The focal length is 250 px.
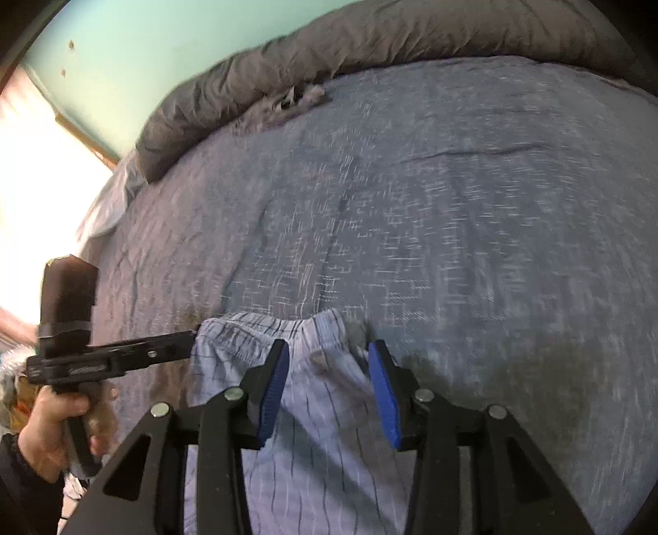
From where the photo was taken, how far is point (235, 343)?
17.5 cm

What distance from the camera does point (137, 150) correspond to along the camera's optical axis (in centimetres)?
62.8

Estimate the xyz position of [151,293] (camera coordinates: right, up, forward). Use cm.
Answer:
(-28.4, -1.6, 33.5)

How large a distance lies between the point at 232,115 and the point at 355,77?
1.162 ft

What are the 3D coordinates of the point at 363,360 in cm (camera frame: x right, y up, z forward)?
(2.1, -4.7, 15.1)

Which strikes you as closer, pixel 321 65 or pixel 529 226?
pixel 529 226

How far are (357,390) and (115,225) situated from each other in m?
1.184

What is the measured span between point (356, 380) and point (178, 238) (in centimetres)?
37.5

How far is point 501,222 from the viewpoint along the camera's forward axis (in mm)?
154

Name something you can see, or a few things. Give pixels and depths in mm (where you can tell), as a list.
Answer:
- duvet (329, 54)
- teal wall (144, 49)
- shorts (312, 411): 145 mm

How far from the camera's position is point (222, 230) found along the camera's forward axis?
0.308 meters

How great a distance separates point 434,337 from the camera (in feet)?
0.470

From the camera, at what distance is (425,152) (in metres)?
0.221

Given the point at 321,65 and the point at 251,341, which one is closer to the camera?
the point at 251,341

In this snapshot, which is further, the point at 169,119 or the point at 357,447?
the point at 169,119

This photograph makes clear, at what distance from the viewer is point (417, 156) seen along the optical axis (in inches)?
8.77

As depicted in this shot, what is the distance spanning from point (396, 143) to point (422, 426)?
0.273m

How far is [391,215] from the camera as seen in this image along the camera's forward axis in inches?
7.93
